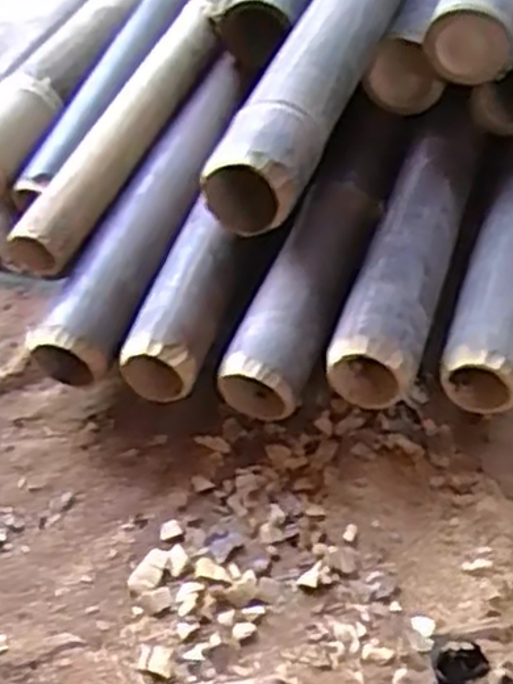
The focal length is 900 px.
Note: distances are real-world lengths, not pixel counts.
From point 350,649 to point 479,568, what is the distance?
11.5 centimetres

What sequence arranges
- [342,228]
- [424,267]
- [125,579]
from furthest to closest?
[342,228], [424,267], [125,579]

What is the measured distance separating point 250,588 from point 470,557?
6.48 inches

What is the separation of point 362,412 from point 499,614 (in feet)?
0.613

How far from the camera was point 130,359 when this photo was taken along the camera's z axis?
2.242 ft

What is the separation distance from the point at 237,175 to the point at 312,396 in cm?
22.2

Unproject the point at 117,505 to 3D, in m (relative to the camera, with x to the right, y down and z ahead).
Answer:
(-0.106, 0.125, 0.685)

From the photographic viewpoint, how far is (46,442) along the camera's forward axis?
71.5 centimetres

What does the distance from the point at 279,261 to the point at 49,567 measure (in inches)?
11.87

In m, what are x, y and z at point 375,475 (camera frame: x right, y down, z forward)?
(0.094, 0.105, 0.706)

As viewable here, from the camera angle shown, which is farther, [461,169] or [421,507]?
[461,169]

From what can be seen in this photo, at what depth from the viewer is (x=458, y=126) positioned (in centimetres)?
81.1

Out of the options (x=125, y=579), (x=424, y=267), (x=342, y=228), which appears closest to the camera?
(x=125, y=579)

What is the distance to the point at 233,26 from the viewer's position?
882 mm

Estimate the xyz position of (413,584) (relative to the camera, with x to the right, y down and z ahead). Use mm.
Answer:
(114, 176, 651)

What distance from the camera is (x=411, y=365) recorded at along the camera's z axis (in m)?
0.675

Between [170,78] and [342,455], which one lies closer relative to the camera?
[342,455]

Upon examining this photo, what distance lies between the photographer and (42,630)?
628mm

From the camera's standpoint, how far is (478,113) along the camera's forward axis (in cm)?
81.3

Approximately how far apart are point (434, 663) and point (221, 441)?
0.230 m

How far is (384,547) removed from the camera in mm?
669

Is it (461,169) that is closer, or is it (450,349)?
(450,349)

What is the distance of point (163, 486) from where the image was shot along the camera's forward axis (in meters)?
0.695
